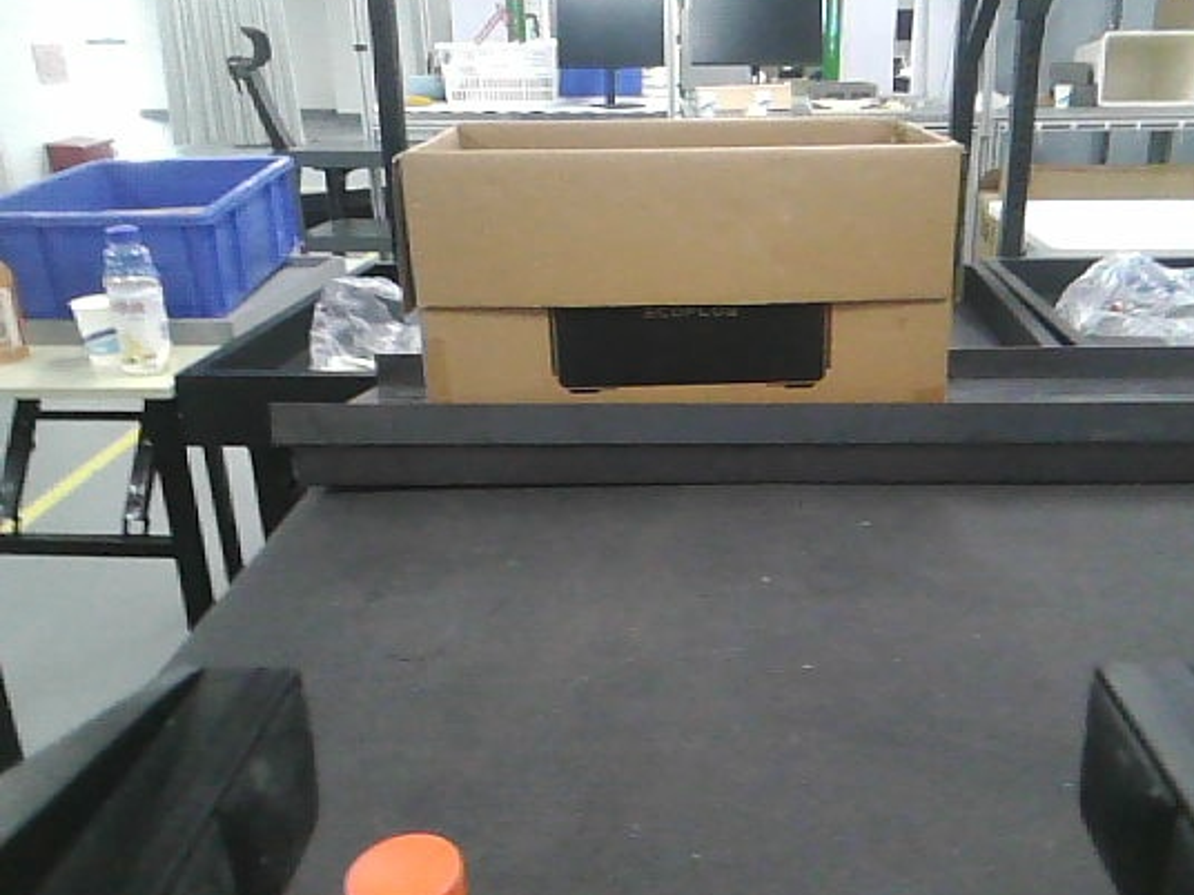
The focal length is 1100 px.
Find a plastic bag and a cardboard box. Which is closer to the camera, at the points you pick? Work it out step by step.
Plastic bag: pixel (1130, 297), depth ≈ 169.9 cm
Cardboard box: pixel (647, 230), depth ≈ 91.7 cm
Depths: 91.7 < 169.9
Closer to the camera: cardboard box
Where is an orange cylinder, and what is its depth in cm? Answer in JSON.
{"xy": [408, 893], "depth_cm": 43.5}
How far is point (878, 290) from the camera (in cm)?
94.7
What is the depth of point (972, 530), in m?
0.89
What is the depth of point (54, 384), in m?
1.39
